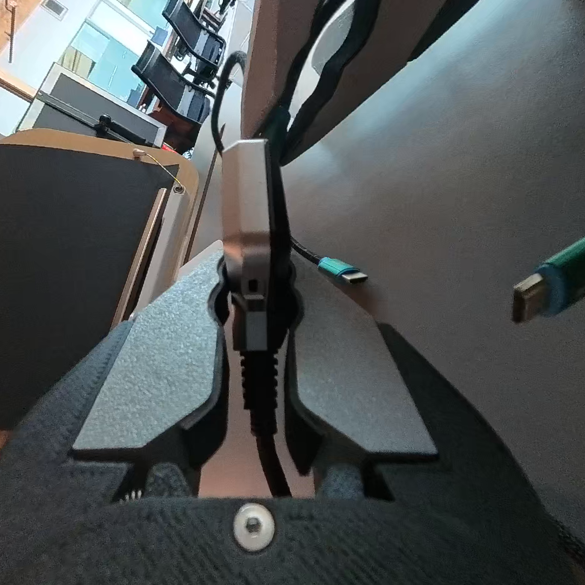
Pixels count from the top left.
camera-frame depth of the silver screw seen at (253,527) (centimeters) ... 5.3
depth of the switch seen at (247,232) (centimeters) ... 8.7
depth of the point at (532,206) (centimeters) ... 17.2
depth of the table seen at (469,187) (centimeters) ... 20.1
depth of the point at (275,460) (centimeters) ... 11.4
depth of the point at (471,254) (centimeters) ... 18.6
